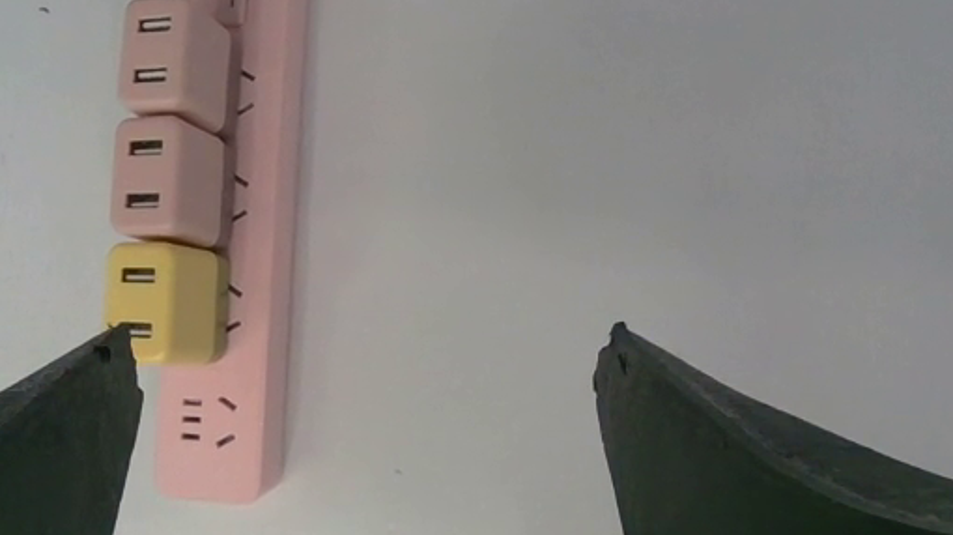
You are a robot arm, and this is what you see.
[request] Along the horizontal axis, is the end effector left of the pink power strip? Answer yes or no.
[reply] no
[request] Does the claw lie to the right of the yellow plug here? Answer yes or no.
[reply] yes
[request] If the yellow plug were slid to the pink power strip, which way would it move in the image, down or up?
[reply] down
